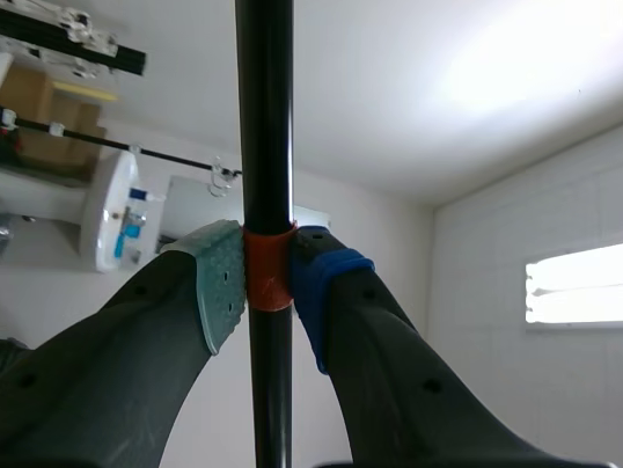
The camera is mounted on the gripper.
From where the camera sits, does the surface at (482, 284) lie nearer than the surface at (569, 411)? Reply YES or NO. NO.
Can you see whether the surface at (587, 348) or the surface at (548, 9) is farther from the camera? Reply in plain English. The surface at (587, 348) lies farther out.
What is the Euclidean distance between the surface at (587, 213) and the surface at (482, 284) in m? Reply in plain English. Best guess: 0.69 meters.
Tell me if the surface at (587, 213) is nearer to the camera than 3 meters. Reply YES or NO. YES.
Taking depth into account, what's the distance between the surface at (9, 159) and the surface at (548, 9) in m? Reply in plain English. Somewhere around 2.29 meters.
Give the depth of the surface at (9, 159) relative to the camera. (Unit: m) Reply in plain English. Close to 2.10 meters.
